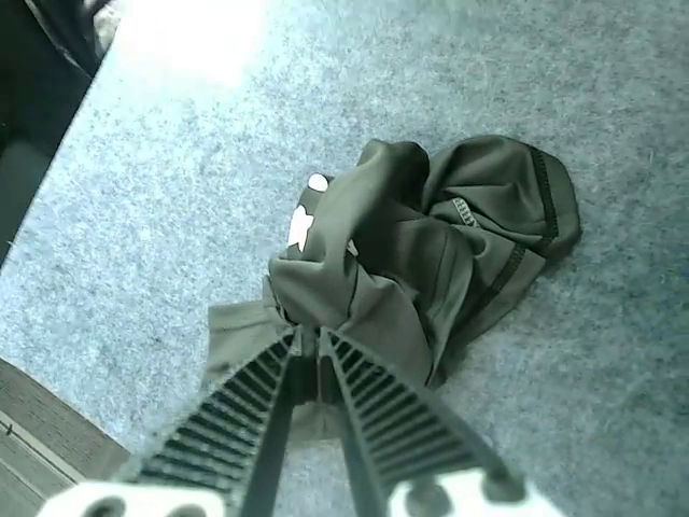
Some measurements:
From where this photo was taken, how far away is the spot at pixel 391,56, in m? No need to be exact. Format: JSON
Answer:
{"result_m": 0.33}
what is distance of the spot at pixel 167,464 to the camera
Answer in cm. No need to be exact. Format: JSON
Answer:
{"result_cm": 8}
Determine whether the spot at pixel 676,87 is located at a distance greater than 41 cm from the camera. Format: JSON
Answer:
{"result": false}
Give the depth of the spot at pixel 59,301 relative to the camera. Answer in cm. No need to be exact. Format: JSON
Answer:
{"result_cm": 38}
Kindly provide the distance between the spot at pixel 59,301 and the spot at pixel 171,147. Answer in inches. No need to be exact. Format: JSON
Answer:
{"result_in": 6}
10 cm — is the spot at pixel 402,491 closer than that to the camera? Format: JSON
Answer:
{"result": true}
